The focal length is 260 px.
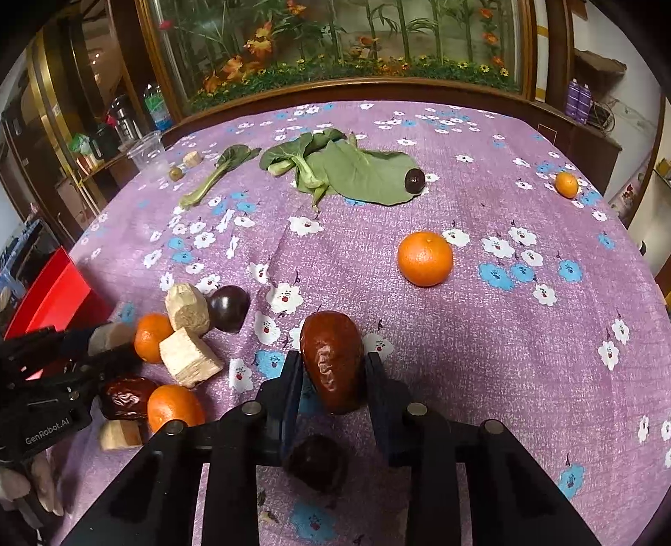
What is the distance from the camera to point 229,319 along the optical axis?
0.139m

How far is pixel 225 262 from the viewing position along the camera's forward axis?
0.193m

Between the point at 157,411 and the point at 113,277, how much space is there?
0.696 ft

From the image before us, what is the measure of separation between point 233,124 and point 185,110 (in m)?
1.000

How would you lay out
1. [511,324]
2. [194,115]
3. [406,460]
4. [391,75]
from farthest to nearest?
[194,115], [391,75], [511,324], [406,460]

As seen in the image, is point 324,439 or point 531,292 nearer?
point 324,439

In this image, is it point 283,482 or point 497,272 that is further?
point 497,272

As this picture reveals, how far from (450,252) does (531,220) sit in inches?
4.98

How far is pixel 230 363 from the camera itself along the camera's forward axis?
0.124 m

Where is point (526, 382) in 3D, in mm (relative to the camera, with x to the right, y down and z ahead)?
(105, 57, 104)

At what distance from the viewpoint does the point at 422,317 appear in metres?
0.141

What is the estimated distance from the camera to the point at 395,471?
90mm

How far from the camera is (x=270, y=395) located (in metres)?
0.083

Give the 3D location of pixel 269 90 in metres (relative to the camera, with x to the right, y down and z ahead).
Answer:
(-0.310, -0.888, 1.000)

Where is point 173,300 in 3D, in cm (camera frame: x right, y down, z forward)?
(-10.1, 1.6, 13.8)

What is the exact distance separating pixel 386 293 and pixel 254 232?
11.7 cm

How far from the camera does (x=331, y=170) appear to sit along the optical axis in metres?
0.241

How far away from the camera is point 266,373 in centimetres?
13.1

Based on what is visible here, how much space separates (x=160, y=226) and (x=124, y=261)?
6.1cm

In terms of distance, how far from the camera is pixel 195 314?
13.8 cm

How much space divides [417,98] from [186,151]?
0.968 m

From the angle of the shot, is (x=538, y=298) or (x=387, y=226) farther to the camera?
(x=387, y=226)

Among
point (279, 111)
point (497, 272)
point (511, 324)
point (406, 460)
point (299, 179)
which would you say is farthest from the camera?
point (279, 111)
